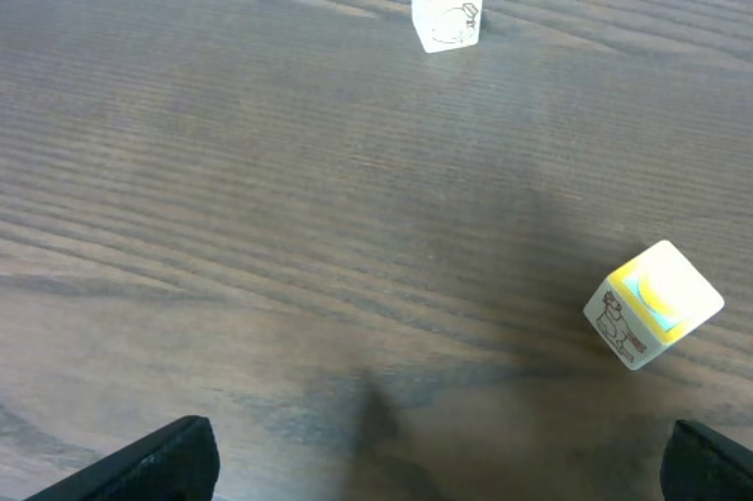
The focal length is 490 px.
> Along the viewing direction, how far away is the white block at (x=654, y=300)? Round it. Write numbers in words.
Sixteen centimetres
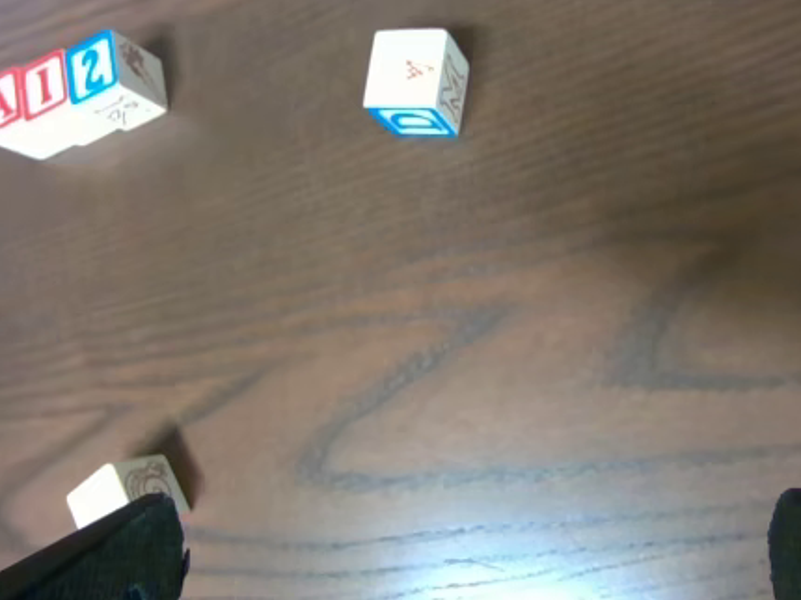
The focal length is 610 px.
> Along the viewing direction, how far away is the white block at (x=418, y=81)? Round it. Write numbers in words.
Twenty-two centimetres
